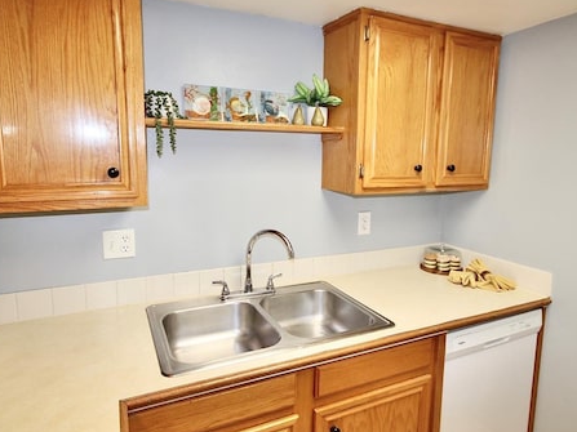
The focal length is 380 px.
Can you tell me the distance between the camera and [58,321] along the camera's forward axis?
150 centimetres

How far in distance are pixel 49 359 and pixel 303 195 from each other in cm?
123

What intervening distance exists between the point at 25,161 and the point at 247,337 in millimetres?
1075

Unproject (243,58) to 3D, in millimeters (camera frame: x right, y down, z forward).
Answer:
(-203, -715, 1691)

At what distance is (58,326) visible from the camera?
146 centimetres

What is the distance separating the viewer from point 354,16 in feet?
5.26

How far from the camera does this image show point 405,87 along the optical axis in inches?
67.6

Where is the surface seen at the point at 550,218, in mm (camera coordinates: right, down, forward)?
(1219, 9, 1760)

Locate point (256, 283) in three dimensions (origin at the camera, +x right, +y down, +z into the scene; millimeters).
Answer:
(-156, 324, 1880)

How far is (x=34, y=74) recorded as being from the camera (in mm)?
1144

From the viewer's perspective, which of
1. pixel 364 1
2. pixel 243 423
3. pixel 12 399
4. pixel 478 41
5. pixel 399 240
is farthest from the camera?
pixel 399 240

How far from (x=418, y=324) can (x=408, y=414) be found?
1.21 feet

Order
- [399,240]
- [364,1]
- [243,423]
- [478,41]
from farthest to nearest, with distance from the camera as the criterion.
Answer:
[399,240], [478,41], [364,1], [243,423]

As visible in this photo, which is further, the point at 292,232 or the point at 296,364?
the point at 292,232

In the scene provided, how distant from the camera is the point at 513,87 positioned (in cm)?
187

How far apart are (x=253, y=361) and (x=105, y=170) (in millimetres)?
796

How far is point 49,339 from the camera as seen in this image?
1368 mm

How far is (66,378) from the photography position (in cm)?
115

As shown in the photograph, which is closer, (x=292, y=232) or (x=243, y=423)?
(x=243, y=423)

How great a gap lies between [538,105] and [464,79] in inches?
14.1

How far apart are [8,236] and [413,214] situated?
6.46ft

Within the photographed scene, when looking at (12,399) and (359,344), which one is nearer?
(12,399)

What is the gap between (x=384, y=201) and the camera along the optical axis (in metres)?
2.16
